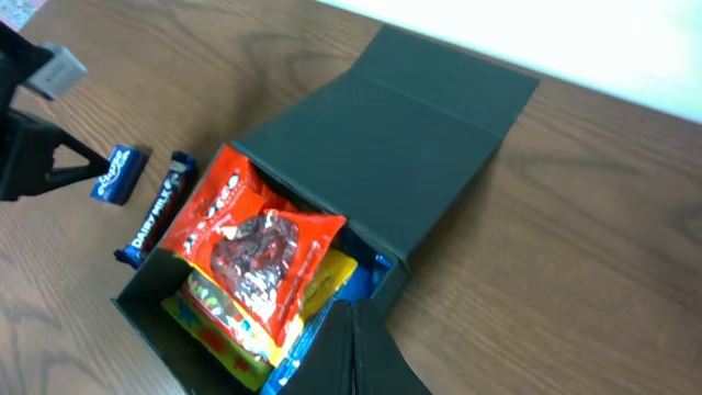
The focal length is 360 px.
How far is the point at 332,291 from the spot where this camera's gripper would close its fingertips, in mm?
214

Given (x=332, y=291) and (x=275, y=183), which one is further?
(x=275, y=183)

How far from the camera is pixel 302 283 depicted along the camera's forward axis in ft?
0.920

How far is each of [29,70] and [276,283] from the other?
259 mm

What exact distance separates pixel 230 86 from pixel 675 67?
481mm

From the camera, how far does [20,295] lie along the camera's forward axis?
0.459 m

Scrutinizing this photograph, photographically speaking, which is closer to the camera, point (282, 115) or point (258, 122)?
point (282, 115)

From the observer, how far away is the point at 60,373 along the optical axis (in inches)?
15.86

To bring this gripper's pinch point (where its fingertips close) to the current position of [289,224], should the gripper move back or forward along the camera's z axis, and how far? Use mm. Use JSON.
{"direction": "forward", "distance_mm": 201}

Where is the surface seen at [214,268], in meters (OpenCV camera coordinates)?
(-0.113, 0.062, 0.302)

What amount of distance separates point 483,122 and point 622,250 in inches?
6.65

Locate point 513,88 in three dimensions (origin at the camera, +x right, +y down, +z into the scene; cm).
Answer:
(17.6, -11.4, 37.4)

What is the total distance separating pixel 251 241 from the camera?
302 mm

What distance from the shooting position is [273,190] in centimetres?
33.8

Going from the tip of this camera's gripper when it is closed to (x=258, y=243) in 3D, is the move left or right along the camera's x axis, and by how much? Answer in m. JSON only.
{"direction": "left", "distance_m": 0.075}

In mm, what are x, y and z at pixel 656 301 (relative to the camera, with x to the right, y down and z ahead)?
(245, 84, 280)

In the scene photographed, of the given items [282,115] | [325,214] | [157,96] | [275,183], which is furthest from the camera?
[157,96]

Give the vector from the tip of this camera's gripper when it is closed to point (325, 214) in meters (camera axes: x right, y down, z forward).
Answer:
(-0.018, -0.019, 0.200)

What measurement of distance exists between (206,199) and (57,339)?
0.933ft

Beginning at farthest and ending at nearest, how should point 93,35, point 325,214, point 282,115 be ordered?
point 93,35, point 282,115, point 325,214

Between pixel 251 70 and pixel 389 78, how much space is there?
0.196 meters

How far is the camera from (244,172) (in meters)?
0.335

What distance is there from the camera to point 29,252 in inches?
18.93

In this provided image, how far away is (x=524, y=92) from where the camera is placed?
0.369m

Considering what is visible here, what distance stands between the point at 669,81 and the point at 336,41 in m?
0.352

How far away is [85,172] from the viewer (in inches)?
13.85

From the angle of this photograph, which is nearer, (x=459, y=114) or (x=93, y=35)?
(x=459, y=114)
